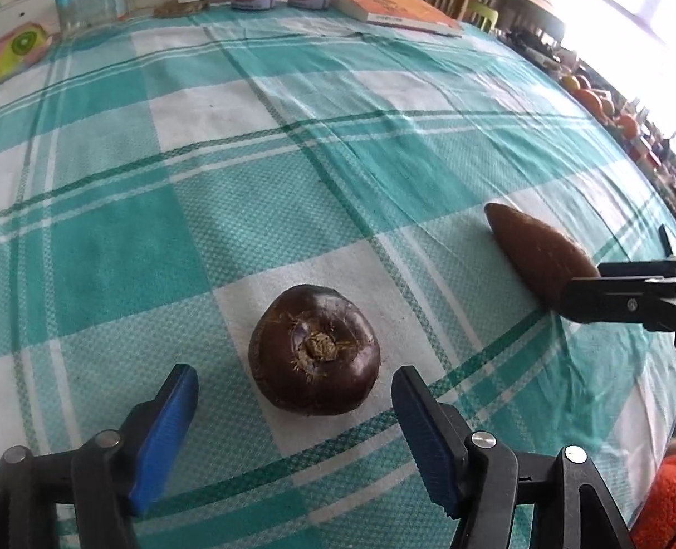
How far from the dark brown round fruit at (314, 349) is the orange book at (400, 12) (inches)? The orange book at (400, 12) and the dark brown round fruit at (314, 349) sit about 20.3 in from each other.
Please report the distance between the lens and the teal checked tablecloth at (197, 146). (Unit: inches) Along the camera's viewing axis, the teal checked tablecloth at (197, 146) is 7.2 in out.
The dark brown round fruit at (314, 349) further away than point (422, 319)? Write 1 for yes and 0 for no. 0
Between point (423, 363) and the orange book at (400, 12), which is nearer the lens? Of the orange book at (400, 12) and point (423, 363), the shallower in depth is point (423, 363).
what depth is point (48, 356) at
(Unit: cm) Along the camera's viewing axis, point (48, 356) is 10.3 cm out.
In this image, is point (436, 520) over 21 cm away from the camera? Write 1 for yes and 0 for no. 0
